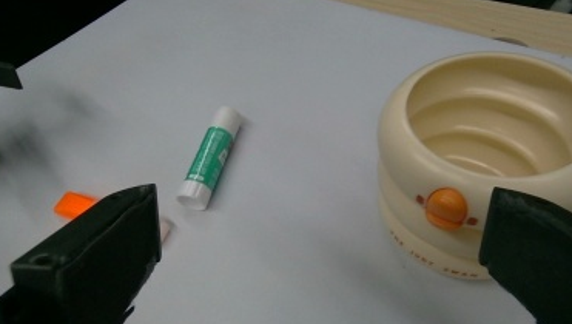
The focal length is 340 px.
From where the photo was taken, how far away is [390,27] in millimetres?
368

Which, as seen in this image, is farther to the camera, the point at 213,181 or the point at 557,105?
the point at 213,181

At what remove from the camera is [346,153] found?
0.914ft

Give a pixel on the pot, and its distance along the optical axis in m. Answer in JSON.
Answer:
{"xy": [491, 153], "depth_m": 0.201}

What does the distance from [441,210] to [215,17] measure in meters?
0.425

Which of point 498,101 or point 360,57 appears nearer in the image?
point 498,101

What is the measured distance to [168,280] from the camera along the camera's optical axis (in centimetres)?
24.6

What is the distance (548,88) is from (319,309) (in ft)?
0.577

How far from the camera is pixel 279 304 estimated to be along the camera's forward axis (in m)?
0.218

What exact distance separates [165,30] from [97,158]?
22.8 centimetres

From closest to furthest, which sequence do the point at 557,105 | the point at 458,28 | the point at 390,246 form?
the point at 557,105
the point at 390,246
the point at 458,28

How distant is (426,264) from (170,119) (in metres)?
0.281

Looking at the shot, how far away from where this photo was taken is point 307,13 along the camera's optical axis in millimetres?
421

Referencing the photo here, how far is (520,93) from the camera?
0.180 meters

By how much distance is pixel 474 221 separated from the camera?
142mm

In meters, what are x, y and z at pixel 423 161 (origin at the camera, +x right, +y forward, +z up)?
(0.061, 0.148, 0.000)

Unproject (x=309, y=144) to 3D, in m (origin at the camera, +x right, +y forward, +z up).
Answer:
(0.020, 0.294, 0.015)

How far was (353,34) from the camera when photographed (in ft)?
1.224

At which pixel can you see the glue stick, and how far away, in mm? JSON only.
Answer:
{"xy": [210, 156], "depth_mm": 280}
